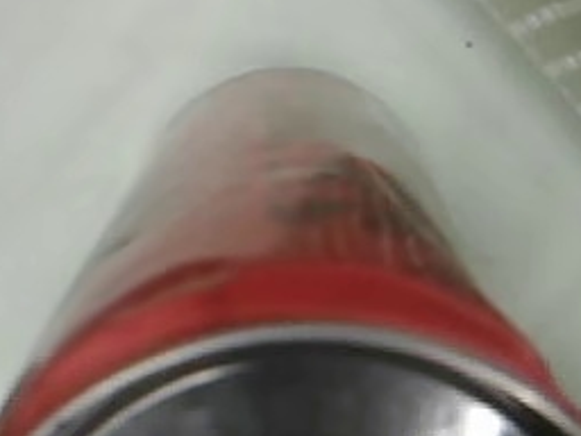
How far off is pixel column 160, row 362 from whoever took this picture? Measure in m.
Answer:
0.079 m
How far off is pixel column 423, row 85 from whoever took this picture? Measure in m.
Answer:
0.215 m
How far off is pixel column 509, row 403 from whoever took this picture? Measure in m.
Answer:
0.080 m
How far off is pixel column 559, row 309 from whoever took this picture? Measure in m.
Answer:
0.225 m
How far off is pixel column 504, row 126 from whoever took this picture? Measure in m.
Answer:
0.217 m
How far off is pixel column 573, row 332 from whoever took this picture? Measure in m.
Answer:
0.226 m
